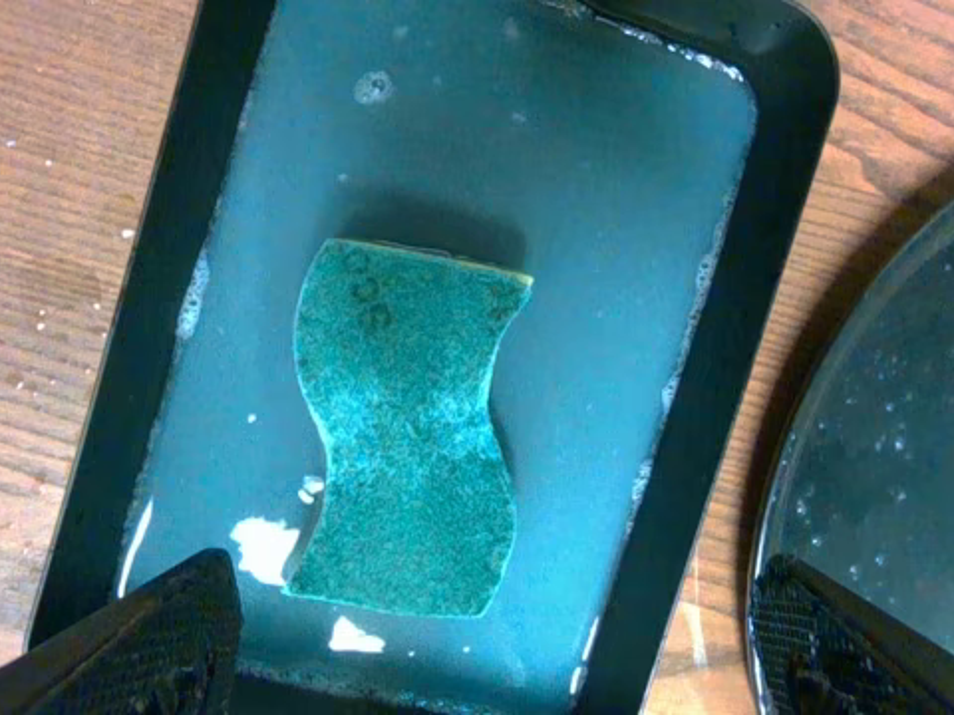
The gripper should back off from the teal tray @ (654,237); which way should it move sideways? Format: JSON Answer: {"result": "left"}
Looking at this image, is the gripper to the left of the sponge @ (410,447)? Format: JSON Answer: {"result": false}
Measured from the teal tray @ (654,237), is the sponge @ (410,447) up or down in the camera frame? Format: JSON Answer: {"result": "down"}
